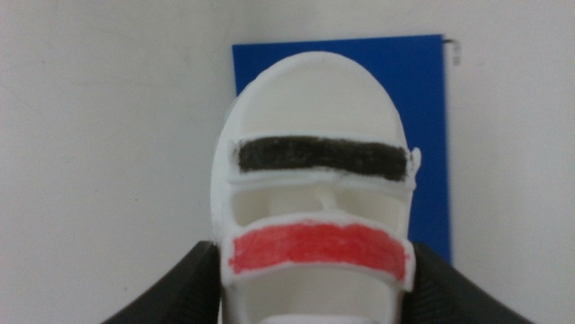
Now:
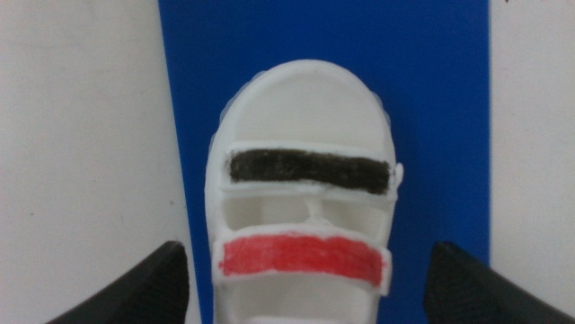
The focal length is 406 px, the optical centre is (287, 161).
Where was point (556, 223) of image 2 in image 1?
[507, 220]
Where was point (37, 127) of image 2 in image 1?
[139, 141]
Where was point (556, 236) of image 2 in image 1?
[507, 229]
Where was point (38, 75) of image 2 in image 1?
[143, 103]
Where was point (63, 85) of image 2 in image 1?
[160, 112]
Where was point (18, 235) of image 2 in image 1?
[118, 220]
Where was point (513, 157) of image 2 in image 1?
[477, 172]
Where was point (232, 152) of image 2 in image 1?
moved
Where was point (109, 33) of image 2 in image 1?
[196, 76]
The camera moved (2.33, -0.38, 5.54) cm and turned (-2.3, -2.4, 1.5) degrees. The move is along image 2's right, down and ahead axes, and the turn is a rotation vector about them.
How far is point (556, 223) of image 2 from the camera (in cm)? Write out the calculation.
Same point in image 1: (507, 220)
Lens distortion: small
Corrected for the turn = (507, 220) rotated by (2.3, 2.4, -1.5) degrees = (530, 199)
Parallax in x = 530 - 556 = -26 px
Pixels from centre = 530 - 287 = 243 px
Depth = (focal length · move right - pixels from centre · move ahead) / parallax = (406 · 2.33 - 243 · 5.54) / (-26) = (945.98 - 1346.22) / (-26) = -400.24 / (-26) = 15.4 cm
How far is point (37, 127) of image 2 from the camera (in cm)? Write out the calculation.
Same point in image 1: (139, 141)
Lens distortion: small
Corrected for the turn = (139, 141) rotated by (2.3, 2.4, -1.5) degrees = (157, 129)
Parallax in x = 157 - 37 = 120 px
Pixels from centre = 157 - 287 = -130 px
Depth = (focal length · move right - pixels from centre · move ahead) / parallax = (406 · 2.33 - (-130) · 5.54) / 120 = (945.98 - (-720.2)) / 120 = 1666.18 / 120 = 13.9 cm
